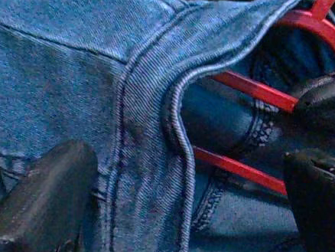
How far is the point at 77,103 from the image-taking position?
0.108 m

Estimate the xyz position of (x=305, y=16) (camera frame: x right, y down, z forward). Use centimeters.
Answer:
(5.6, -4.4, 12.8)

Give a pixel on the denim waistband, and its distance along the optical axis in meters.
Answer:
[166, 126], 0.092 meters

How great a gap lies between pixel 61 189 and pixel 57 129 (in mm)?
47

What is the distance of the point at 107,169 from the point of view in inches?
4.06

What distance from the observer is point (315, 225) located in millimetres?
82

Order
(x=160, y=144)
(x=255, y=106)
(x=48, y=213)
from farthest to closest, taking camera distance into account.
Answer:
(x=255, y=106)
(x=160, y=144)
(x=48, y=213)

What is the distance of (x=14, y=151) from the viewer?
114 millimetres

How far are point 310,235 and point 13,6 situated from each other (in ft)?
0.415

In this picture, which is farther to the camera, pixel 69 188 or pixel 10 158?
pixel 10 158

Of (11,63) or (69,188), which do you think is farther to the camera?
(11,63)

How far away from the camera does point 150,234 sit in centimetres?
10.1

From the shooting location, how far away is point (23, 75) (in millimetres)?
113

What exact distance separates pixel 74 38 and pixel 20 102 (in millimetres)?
31

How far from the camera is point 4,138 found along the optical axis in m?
0.114

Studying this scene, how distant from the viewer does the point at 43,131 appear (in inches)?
4.50

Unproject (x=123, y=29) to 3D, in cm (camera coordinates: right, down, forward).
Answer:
(-1.5, -3.4, 11.0)

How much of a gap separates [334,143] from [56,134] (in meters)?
0.118
